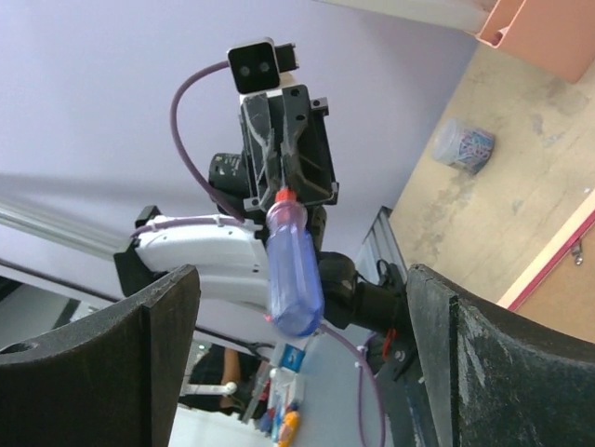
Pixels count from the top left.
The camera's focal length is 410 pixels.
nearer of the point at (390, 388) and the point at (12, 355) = The point at (12, 355).
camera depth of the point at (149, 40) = 72.9 centimetres.
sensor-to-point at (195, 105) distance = 77.2 centimetres.
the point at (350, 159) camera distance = 79.2 centimetres.
